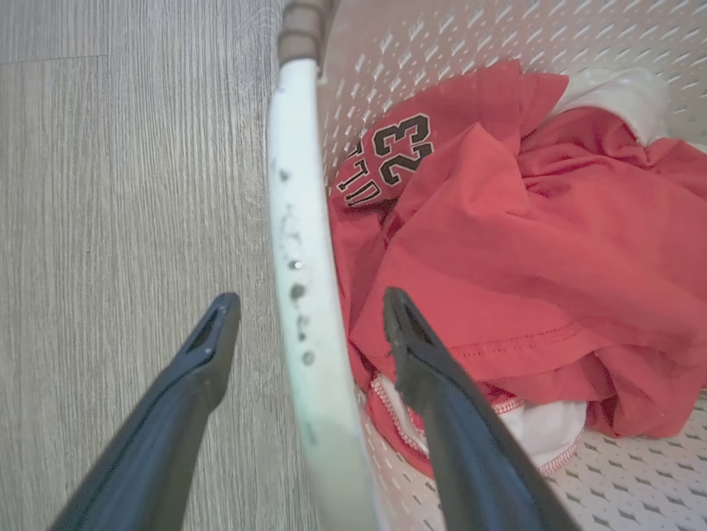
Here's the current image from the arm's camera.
For this image, determine the depth of the white side handle seen at x=294, y=222.
Answer:
6.7cm, roughly.
Which is the more faraway one, the surface at x=700, y=169 or the surface at x=169, y=392?
Answer:
The surface at x=700, y=169.
what is distance of the surface at x=536, y=377 to the camera
Answer:
17.1cm, roughly.
Find out if the surface at x=678, y=133 is farther than 14cm from the camera
Answer:
yes
In terms of distance from the camera, does the surface at x=610, y=55 exceed the surface at x=189, y=414?
Answer:
yes
Quick one: depth of the surface at x=202, y=289?
Answer:
Its depth is about 21.9cm.
Using depth, how far is the surface at x=700, y=169 from the white side handle seen at x=294, y=222?
Answer:
approx 25.7cm
